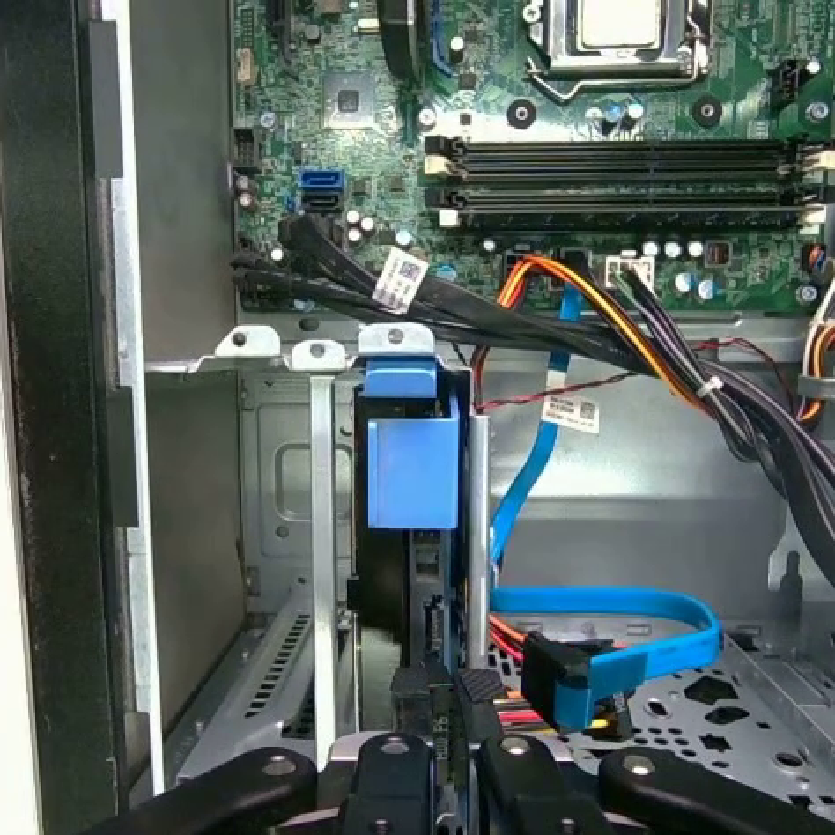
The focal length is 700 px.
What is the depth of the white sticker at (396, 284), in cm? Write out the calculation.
Physical span ≈ 2.0 cm
Endpoints: (386, 306), (411, 255)
Span in pixels = sqrt((411 - 386)^2 + (306 - 255)^2) = 57 px
Distance from the camera = focal length * physical span / span in pixels = 700 * 2.0 / 57 = 24.6 cm
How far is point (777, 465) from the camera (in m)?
0.230
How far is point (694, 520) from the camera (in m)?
0.321
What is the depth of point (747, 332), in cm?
30.1
